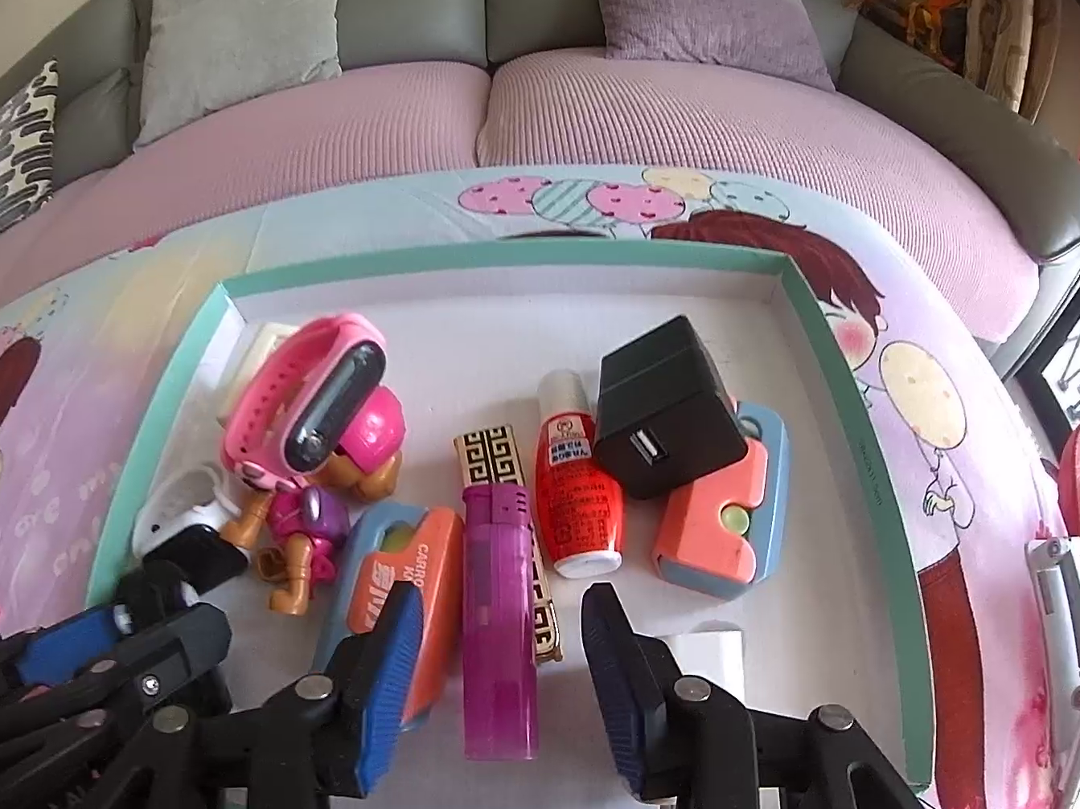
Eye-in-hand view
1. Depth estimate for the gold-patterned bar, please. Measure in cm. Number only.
16.6
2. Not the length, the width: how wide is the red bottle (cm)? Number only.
2.4
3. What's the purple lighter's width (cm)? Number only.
1.9
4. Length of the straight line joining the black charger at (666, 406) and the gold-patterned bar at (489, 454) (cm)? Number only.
6.1
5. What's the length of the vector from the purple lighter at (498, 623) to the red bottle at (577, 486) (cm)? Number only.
5.0
